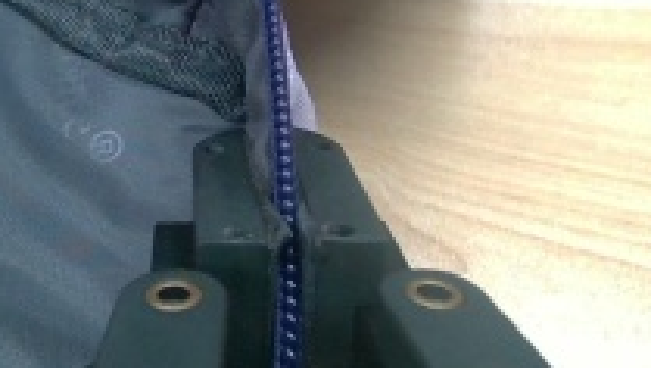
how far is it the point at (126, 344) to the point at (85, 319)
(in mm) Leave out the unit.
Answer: 55
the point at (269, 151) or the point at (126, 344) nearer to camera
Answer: point at (126, 344)
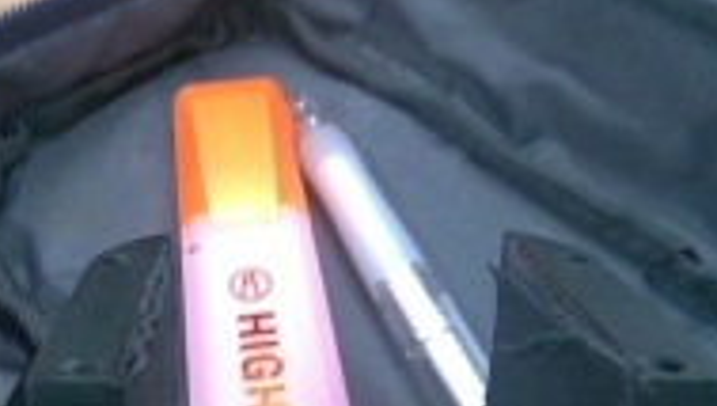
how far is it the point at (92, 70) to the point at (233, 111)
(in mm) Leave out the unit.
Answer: 36
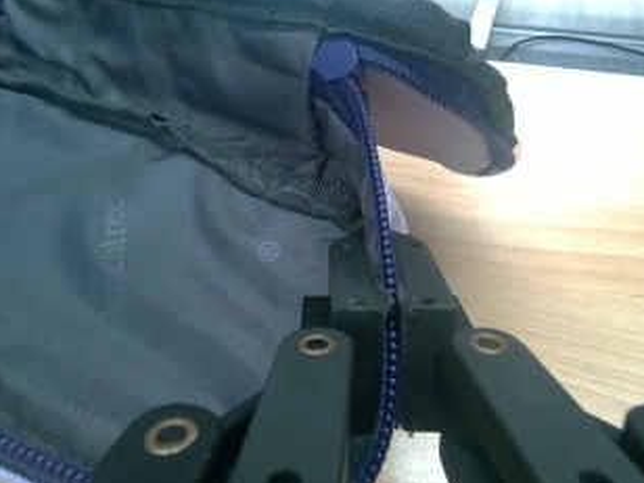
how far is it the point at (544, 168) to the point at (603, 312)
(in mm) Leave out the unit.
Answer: 84
